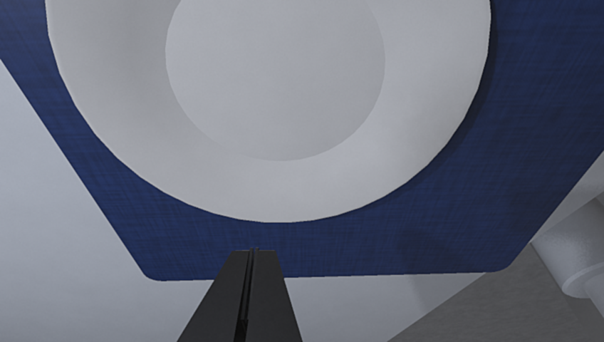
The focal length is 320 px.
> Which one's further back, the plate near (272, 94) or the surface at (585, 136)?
the surface at (585, 136)
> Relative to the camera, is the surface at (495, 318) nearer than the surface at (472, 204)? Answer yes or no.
no
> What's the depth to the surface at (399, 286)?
398 millimeters
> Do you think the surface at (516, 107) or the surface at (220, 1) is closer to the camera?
the surface at (220, 1)
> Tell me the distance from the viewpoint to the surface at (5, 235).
308 millimeters
